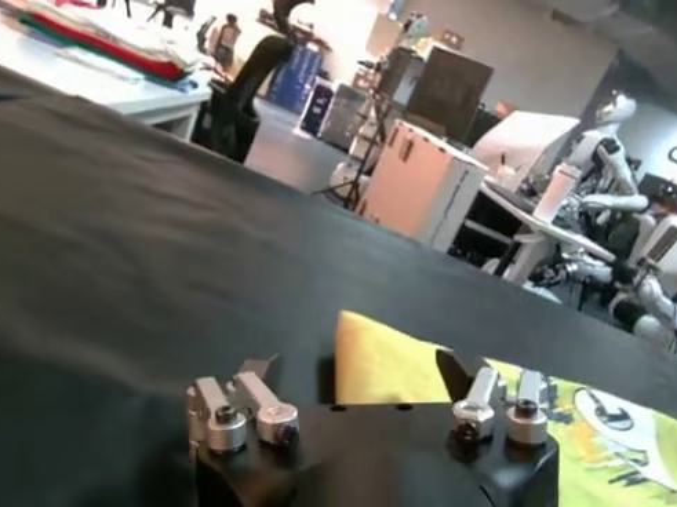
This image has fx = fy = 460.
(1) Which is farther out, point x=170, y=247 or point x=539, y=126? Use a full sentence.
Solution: Of the pair point x=170, y=247 and point x=539, y=126, the one farther out is point x=539, y=126.
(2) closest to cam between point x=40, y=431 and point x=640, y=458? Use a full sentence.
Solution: Of point x=40, y=431 and point x=640, y=458, the shallower in depth is point x=40, y=431.
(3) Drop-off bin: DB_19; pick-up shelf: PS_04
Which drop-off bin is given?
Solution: The drop-off bin is DB_19.
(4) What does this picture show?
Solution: It shows a tilted view over a black gripper and a dark-covered table with a bright yellow cloth on it, with a busy room and a humanoid robot in the background.
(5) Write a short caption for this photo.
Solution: A robot gripper reaches towards a yellow printed cloth on a dark table in a robotics workspace.
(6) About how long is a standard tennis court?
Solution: A standard tennis court is about 23.8 metres long.
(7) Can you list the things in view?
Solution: In view are a black gripper with metal links, a yellow printed cloth, a dark tabletop, a stack of folded fabric on a white table, a black chair, a large pale case, a white bottle and a humanoid robot.
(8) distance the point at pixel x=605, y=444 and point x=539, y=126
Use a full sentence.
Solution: The vector from the point at pixel x=605, y=444 to point x=539, y=126 has a length of 260 cm.
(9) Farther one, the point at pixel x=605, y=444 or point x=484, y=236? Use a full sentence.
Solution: Checking the point at pixel x=605, y=444 against point x=484, y=236, the farther from the camera turns out to be point x=484, y=236.
